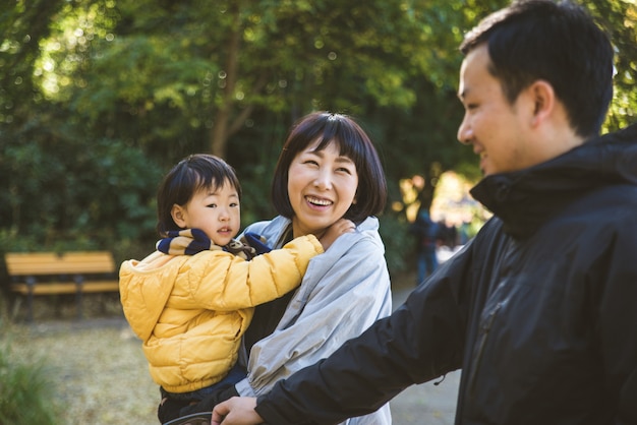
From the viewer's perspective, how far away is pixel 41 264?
10.5 metres

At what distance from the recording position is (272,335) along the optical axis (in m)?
2.14

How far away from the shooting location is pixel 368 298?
2156 millimetres

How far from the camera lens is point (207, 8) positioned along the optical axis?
9141mm

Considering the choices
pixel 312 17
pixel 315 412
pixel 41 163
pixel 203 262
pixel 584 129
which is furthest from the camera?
pixel 41 163

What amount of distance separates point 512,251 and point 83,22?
12398 mm

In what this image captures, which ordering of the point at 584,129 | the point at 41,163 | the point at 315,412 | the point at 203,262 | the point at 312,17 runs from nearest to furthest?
the point at 584,129
the point at 315,412
the point at 203,262
the point at 312,17
the point at 41,163

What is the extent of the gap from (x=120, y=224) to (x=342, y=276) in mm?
10984

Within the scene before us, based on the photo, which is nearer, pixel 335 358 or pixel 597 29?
pixel 597 29

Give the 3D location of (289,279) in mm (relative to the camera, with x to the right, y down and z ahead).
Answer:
(-97, 223, 2256)

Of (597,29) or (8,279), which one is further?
(8,279)

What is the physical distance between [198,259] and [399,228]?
12.3m

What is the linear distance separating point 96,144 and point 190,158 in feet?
36.1

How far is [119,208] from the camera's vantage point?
1292cm

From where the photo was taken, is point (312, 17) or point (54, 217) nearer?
point (312, 17)

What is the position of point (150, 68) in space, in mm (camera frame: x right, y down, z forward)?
(-2211, -1891, 8859)

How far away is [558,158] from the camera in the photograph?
141 centimetres

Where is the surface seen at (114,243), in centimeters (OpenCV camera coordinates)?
(-367, 56, 1212)

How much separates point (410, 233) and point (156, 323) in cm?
1420

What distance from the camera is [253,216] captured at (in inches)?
487

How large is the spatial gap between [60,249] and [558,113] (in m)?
11.0

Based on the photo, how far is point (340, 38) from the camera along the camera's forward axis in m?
10.7

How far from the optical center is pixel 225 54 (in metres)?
10.6
